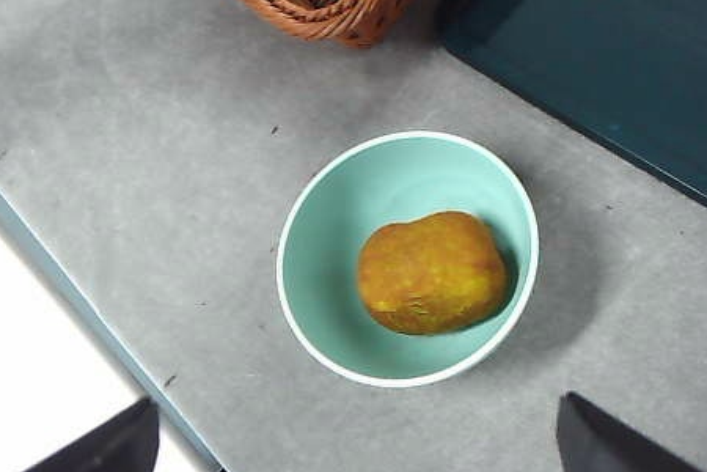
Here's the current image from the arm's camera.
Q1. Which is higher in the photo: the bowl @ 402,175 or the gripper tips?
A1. the bowl @ 402,175

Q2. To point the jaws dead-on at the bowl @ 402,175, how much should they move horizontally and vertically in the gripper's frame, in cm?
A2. right 2.2cm; down 2.3cm

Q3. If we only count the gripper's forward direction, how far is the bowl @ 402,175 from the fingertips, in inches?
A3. about 9.6in

